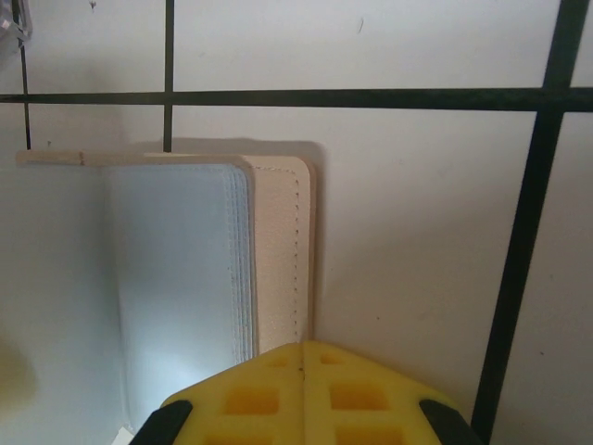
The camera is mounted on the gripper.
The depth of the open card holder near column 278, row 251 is 9.0 centimetres.
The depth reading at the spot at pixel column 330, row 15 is 8.1 centimetres.
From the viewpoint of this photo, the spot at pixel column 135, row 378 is 12.6 centimetres away.
